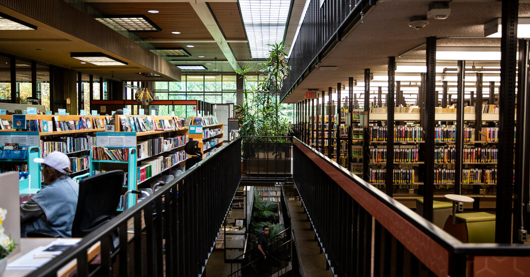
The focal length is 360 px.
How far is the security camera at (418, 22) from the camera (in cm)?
347.1
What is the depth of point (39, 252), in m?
1.681
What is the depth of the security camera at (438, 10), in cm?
302.5
